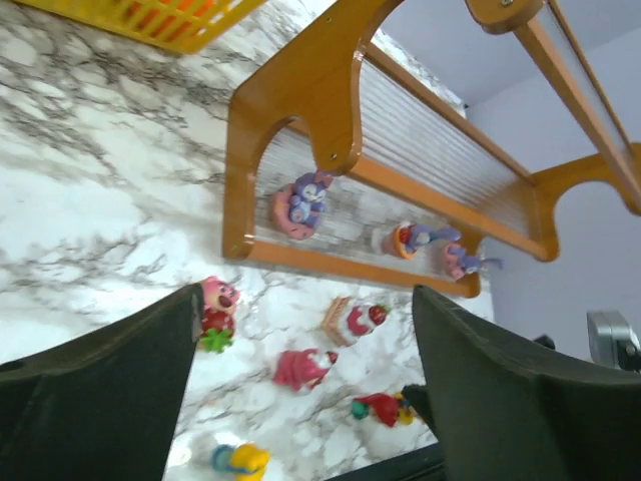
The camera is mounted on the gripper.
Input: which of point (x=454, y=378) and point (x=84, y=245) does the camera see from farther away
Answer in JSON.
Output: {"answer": "point (x=84, y=245)"}
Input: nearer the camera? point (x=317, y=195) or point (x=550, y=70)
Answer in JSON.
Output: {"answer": "point (x=550, y=70)"}
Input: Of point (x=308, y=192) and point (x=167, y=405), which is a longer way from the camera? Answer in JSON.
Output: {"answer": "point (x=308, y=192)"}
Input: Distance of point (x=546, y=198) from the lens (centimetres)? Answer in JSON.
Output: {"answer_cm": 62.9}
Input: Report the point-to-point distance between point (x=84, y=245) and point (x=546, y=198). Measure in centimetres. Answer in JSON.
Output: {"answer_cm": 64.1}
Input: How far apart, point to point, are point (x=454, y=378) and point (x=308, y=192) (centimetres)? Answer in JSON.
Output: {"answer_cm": 31.8}
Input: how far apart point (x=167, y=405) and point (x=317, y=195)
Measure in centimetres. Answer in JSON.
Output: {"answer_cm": 31.4}
